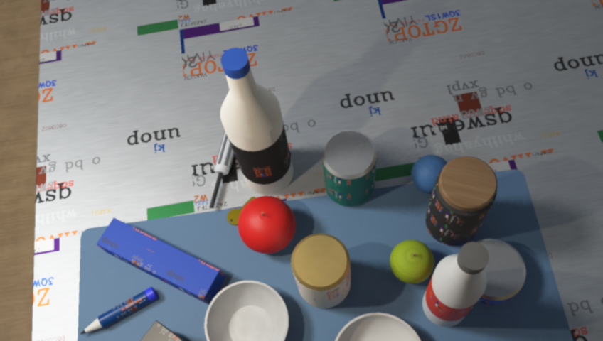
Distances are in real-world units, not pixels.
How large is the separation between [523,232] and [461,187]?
18.4 centimetres

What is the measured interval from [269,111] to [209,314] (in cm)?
28.7

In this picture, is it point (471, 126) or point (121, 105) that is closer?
point (471, 126)

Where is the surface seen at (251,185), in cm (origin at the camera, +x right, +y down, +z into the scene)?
(-7.4, 2.1, 92.5)

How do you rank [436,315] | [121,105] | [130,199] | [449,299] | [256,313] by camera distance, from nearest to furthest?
1. [449,299]
2. [436,315]
3. [256,313]
4. [130,199]
5. [121,105]

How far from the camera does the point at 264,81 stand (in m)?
1.026

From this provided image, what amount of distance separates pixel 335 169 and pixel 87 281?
398mm

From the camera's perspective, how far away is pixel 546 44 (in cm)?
101.4

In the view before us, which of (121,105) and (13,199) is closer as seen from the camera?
(121,105)

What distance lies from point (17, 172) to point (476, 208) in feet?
5.532

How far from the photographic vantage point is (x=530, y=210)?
90.1 centimetres

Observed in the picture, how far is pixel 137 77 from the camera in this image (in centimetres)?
104.8

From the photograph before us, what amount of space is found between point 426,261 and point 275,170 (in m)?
0.238

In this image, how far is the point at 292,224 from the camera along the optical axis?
2.836 feet

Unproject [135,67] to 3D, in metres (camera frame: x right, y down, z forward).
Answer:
(-0.280, -0.174, 1.057)

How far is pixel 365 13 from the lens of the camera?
1.066 m

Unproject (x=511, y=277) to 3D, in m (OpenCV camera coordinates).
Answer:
(0.277, 0.141, 0.829)

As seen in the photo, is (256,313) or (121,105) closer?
(256,313)

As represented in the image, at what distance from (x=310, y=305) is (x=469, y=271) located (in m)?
0.287

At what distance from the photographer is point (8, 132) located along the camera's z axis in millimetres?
2079

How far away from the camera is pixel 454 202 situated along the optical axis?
2.486 feet

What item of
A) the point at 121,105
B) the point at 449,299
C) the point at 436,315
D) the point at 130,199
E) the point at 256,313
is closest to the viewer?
the point at 449,299

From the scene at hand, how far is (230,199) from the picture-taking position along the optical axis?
944 mm
